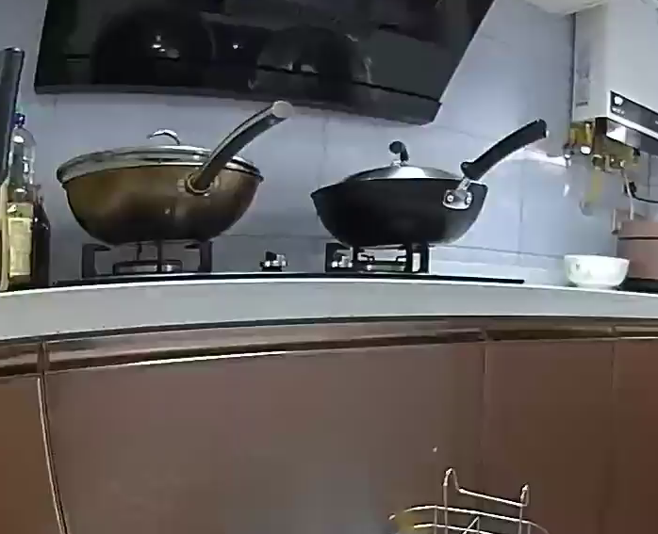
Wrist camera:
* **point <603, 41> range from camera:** 147.2 cm
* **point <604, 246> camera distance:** 164.2 cm
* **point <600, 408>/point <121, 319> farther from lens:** point <600, 408>
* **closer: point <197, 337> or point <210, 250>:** point <197, 337>
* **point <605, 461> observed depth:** 88.0 cm
